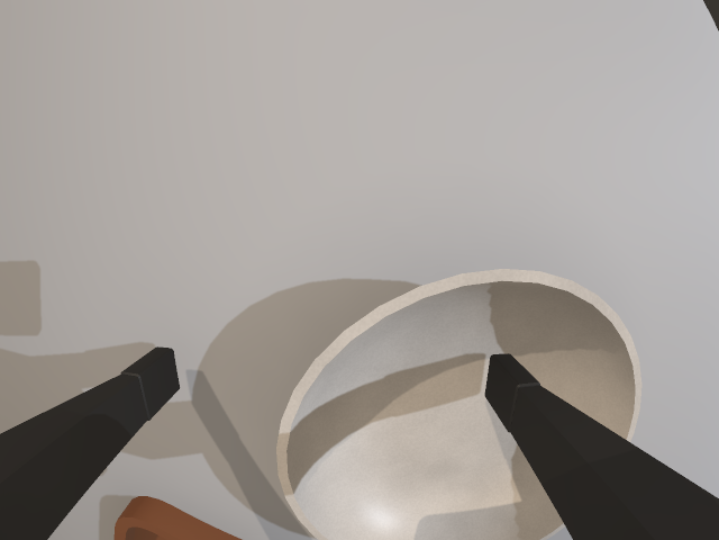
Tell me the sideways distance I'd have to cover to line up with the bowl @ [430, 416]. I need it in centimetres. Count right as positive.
+3.5

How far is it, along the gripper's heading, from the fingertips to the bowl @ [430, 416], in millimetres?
6

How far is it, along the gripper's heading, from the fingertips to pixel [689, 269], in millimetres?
8

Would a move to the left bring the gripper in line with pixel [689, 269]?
no

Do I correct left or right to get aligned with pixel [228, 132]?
left

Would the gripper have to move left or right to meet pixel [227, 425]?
left

